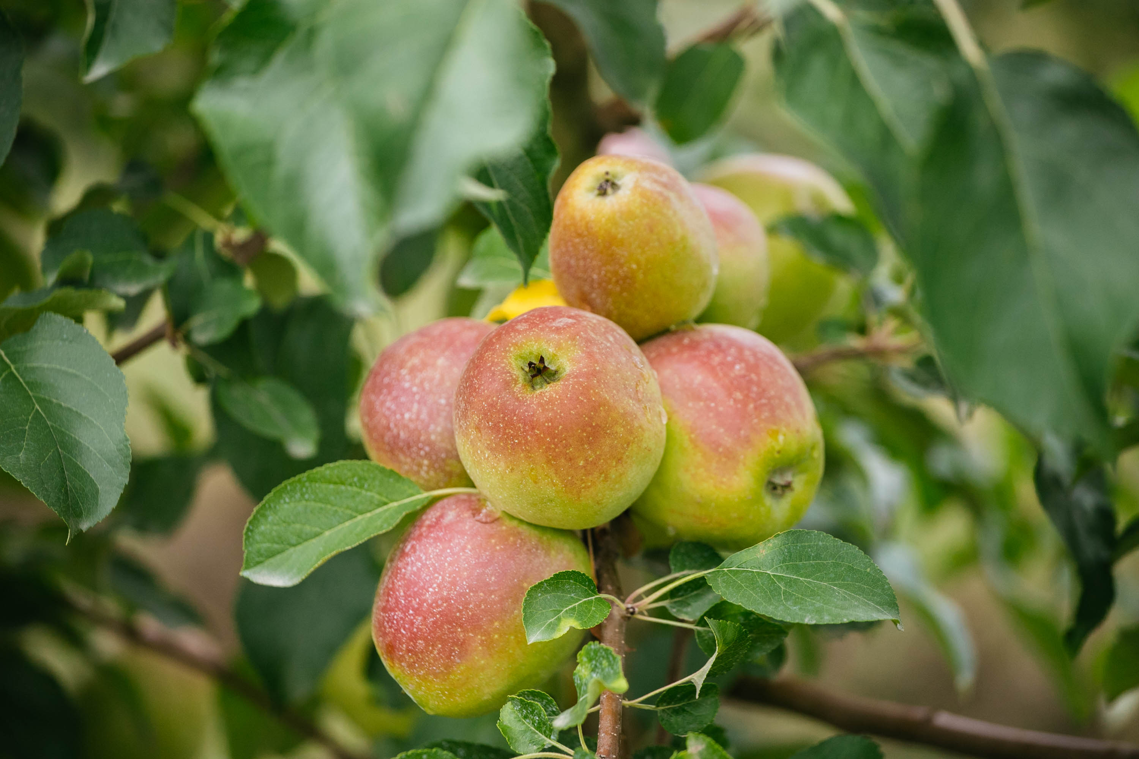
### Work out how far the apple at pixel (559, 418) is from the camera's viewpoint. Give it in cm. Just the number.
28.1

### Between the thin stem at pixel (671, 586) and the green leaf at pixel (1081, 534), what's closest to the camera?
thin stem

### Depth of the spot at (145, 14) from the viewer, in cm? Just the number.
32.7

### What's the depth to the spot at (36, 449), in cm? Just the number.
30.0

### Tell me the distance between the camera and the spot at (219, 276). Give it in cm. Just the number.
39.2

### What is the distance between the camera and the spot at (344, 519), in cm? Just the number.
30.5

### Checking: how far is the spot at (219, 276) from the green leaf at pixel (1081, 534), in cm? Just the number.
36.2

